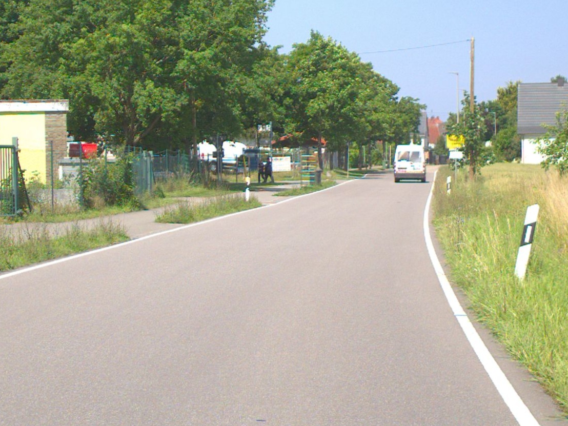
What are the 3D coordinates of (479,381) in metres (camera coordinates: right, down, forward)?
(1.35, 1.15, 12.24)

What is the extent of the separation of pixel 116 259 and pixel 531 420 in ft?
57.7

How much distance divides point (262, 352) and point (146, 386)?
2.36m

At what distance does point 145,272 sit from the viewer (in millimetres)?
23713

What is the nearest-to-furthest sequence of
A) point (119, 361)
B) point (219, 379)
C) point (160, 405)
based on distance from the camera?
point (160, 405) → point (219, 379) → point (119, 361)

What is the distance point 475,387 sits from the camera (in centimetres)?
1185

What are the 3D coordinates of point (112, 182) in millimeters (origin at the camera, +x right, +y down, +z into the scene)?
(-5240, -909, 53365)

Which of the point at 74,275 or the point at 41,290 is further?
the point at 74,275

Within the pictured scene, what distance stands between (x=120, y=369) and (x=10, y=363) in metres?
0.88

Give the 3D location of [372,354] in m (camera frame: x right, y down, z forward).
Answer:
(0.70, 1.11, 13.95)

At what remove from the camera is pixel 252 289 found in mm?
20771

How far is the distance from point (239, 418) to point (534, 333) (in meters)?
4.83

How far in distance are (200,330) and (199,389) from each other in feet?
13.2

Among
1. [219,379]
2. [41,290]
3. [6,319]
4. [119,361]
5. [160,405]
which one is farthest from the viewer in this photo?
[41,290]

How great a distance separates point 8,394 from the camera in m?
11.2

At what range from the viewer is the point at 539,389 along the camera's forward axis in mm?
11777

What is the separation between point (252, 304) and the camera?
18632mm

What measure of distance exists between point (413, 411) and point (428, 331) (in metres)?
5.19

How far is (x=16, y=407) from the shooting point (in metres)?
10.6

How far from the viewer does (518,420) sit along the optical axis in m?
10.4

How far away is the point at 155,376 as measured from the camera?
12.3m

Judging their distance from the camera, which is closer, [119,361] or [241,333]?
[119,361]

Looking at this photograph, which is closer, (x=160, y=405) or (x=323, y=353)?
(x=160, y=405)
